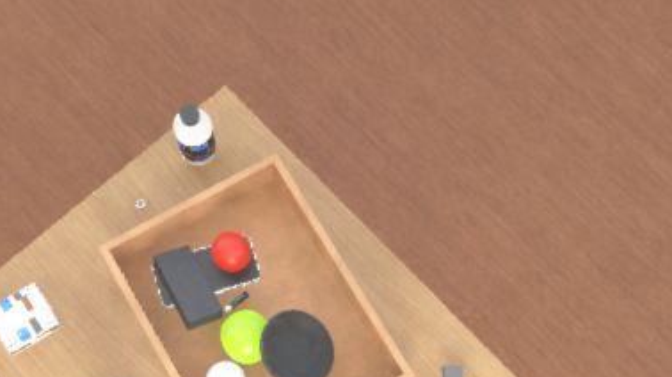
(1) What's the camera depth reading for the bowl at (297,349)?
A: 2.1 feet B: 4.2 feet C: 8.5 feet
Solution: B
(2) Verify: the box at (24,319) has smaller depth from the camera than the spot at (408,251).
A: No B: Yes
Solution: B
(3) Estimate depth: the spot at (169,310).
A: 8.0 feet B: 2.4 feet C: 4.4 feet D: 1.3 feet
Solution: C
